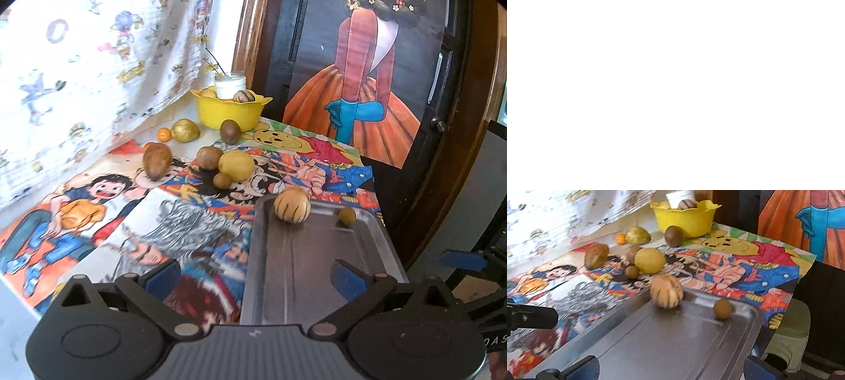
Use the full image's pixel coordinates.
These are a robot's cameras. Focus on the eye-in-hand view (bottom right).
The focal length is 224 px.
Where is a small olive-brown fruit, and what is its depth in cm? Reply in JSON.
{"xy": [722, 308], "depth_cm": 30.9}
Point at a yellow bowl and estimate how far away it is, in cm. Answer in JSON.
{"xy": [687, 219], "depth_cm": 57.8}
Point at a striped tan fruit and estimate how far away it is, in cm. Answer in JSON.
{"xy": [666, 292], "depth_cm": 32.7}
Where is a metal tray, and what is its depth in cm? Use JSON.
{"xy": [656, 361], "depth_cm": 25.6}
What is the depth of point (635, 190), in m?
0.594
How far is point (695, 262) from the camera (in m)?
0.501
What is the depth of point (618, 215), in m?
0.589
